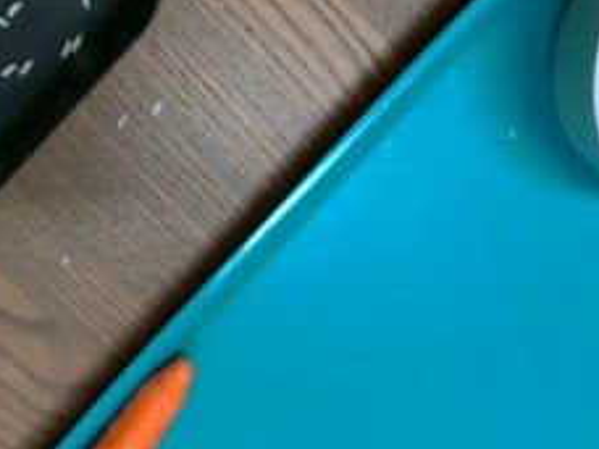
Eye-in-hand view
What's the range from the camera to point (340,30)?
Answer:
31.9 centimeters from the camera.
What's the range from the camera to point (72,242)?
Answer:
31.1 centimeters from the camera.
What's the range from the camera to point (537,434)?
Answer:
38.5 centimeters from the camera.
